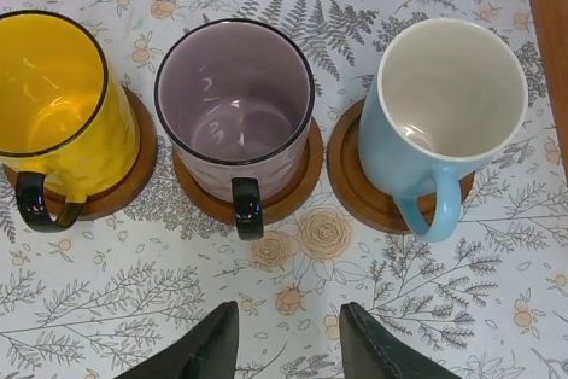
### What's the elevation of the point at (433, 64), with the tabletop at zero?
3.2 inches.

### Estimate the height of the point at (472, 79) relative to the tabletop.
3.3 inches.

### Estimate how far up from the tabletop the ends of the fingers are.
7.3 inches.

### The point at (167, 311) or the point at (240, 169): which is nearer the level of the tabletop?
The point at (167, 311).

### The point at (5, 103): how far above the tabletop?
2.0 inches.

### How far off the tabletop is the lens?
13.2 inches.

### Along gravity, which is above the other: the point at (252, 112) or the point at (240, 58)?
The point at (240, 58).

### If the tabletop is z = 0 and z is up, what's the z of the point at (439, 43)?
3.9 inches.

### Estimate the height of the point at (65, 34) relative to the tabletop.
3.3 inches.

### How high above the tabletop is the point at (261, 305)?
0.0 inches.

